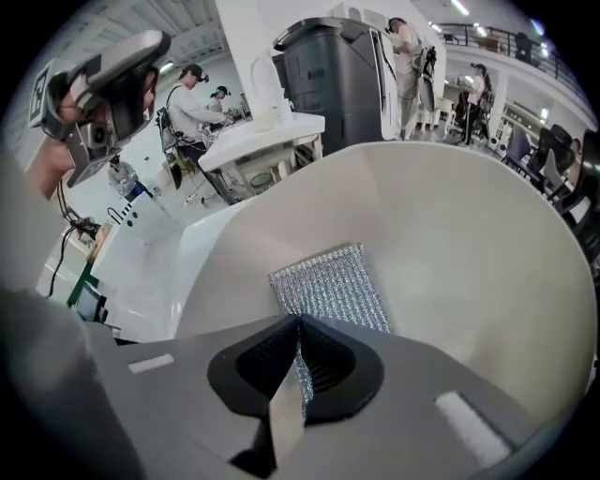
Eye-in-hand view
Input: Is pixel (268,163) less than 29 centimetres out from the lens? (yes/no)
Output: No.
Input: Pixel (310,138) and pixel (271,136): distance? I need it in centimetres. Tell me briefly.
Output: They're about 15.5 centimetres apart.
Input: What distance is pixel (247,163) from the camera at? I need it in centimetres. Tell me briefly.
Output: Its depth is about 49.7 centimetres.
